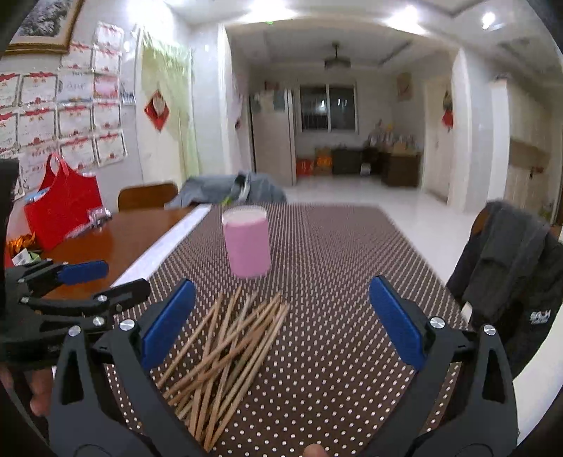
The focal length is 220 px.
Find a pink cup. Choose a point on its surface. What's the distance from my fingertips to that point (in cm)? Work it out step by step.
Where the fingertips would meet: pixel (283, 277), depth ≈ 12.9 cm
Pink cup: pixel (245, 224), depth ≈ 34.4 cm
Ahead = object depth - fingertip depth = 34.4 - 12.9 = 21.5 cm
Right of the fingertips ≈ -5.9 cm
Down from the fingertips ≈ -2.5 cm
Distance = √(ahead² + right² + down²) = √(21.5² + (-5.9)² + (-2.5)²) = 22.4 cm
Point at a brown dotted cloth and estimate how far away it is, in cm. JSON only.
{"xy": [331, 378], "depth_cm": 19.2}
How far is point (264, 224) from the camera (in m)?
0.37
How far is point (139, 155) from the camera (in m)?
1.30
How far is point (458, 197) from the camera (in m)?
2.24
